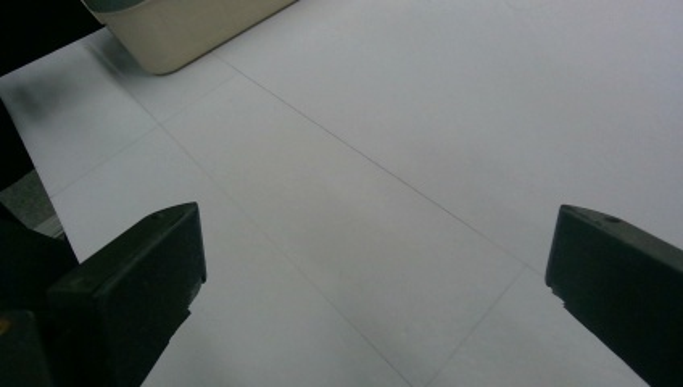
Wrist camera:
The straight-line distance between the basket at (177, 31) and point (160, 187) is 0.17 m.
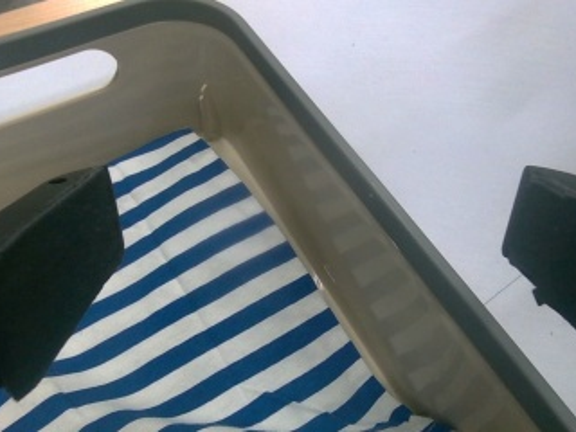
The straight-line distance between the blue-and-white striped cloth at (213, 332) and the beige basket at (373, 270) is 0.07 m.
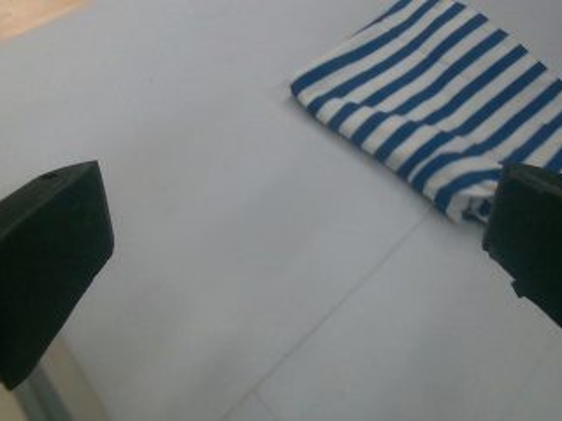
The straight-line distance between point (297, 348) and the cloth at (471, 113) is 0.19 m.
